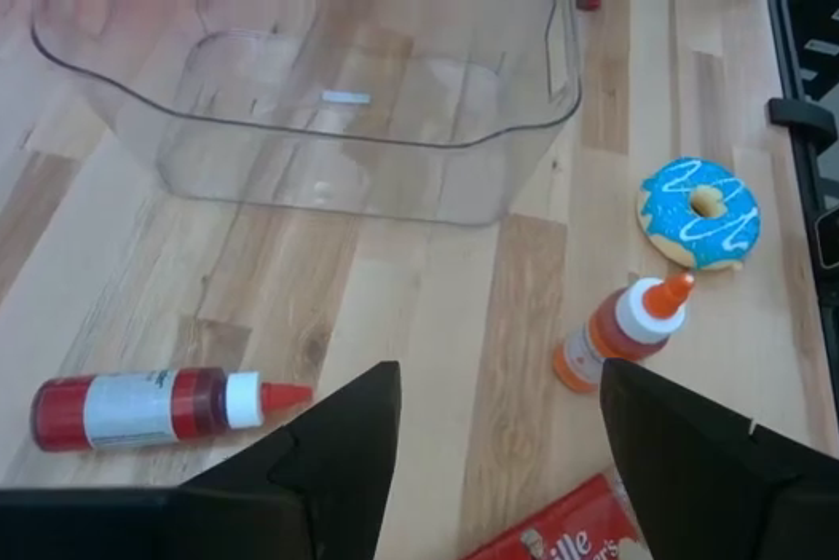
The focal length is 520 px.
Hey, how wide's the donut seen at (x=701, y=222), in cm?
8.0
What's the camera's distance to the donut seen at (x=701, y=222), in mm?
339
